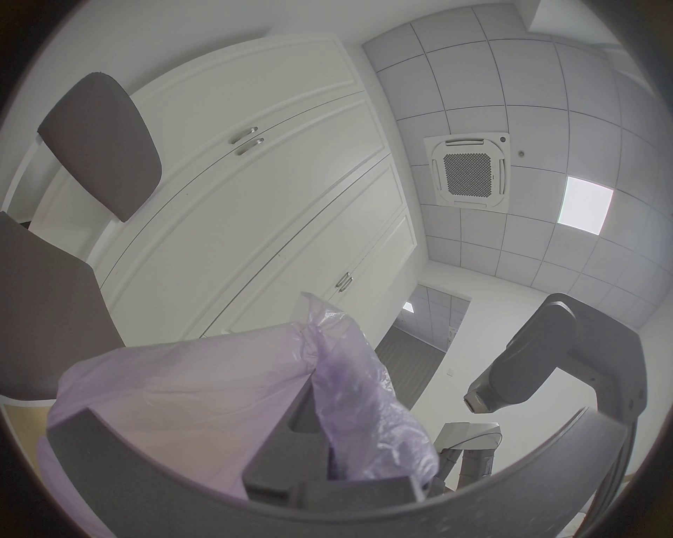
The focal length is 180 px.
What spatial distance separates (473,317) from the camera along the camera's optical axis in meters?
2.102

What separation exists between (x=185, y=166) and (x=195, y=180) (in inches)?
2.22

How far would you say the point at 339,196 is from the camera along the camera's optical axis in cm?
82.7

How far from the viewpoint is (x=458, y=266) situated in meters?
2.690

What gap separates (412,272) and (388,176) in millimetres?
2105

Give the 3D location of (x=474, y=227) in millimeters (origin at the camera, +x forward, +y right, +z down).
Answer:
(1985, 1804, -558)

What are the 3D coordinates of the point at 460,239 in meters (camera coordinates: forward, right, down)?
(2.309, 1.805, -0.438)

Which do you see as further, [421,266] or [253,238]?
[421,266]

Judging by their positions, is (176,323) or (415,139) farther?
(415,139)

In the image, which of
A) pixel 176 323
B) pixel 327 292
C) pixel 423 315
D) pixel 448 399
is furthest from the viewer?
pixel 423 315

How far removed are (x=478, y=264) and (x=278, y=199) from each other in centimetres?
294.4

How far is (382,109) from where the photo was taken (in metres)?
1.532

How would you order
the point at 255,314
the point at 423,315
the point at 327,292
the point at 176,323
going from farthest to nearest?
the point at 423,315 → the point at 327,292 → the point at 255,314 → the point at 176,323

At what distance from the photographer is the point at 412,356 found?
19.307ft

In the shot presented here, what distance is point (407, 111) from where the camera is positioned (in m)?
1.509

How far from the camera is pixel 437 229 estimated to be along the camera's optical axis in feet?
8.224

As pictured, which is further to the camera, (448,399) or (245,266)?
(448,399)

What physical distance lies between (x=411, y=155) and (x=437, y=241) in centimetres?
139.7

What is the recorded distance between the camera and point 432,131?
1507 millimetres

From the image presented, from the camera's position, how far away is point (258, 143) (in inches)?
20.59

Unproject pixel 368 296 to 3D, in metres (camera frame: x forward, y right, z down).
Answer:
(1.194, 0.215, 0.175)

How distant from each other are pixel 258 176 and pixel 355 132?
1.807 feet

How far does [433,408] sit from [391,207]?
2321 mm
